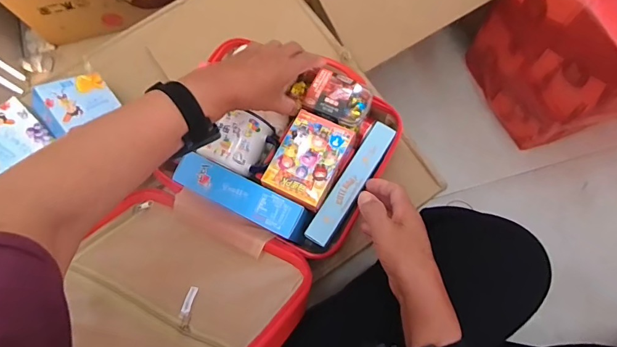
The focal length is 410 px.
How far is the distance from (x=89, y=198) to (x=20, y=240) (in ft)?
0.265

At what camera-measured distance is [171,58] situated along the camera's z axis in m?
0.733

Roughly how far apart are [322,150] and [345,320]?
209 mm

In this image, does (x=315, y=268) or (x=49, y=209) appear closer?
(x=49, y=209)

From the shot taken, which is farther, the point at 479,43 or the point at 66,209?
the point at 479,43

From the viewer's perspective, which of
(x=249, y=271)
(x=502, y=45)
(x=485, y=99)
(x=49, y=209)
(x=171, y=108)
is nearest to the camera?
(x=49, y=209)

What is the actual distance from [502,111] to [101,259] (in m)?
0.826

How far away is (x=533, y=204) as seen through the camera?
0.929 metres

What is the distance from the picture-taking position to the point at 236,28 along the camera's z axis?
0.729 meters

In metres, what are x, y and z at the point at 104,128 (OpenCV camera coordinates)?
(-0.185, -0.041, 0.384)

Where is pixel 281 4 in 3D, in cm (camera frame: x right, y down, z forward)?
(-4.5, -29.2, 72.4)

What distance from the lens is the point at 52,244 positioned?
1.159 ft

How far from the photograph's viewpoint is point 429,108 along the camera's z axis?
96.9cm

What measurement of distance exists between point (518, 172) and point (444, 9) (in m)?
0.422

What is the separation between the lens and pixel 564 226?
91.9cm

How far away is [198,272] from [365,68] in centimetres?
43.2

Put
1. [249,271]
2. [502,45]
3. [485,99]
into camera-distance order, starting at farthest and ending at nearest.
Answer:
[485,99] > [502,45] > [249,271]

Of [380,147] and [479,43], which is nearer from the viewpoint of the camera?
[380,147]

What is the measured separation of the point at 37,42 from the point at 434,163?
1027 millimetres

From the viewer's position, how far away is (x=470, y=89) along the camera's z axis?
0.956 meters

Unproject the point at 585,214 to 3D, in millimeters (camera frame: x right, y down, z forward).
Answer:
(621, 92, 904)

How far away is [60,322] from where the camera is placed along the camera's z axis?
0.938ft

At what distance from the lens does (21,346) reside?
246mm
